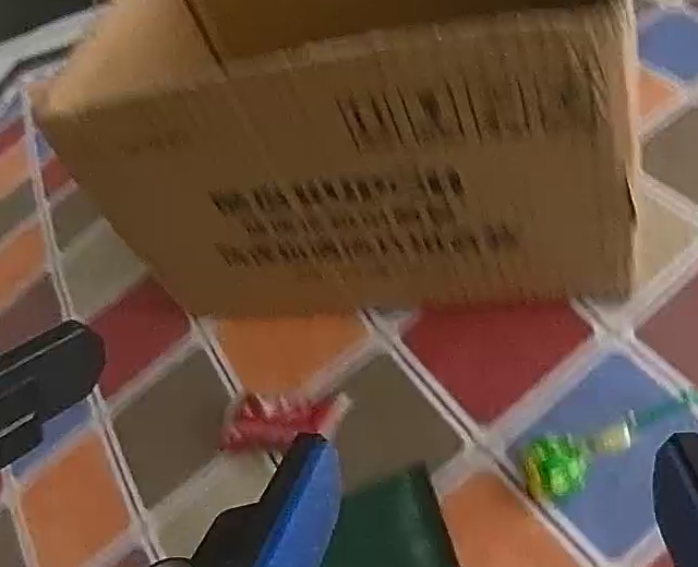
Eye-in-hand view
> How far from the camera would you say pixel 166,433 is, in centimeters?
Roughly 32.4 centimeters.
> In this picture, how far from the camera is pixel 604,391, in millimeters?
I'd say 256 millimeters.
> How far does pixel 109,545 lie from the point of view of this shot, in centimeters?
29.6 centimeters or so.
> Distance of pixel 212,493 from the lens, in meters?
0.294 meters from the camera.
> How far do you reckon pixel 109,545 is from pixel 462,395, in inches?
Somewhere around 7.3 inches.
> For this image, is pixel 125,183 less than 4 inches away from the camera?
No
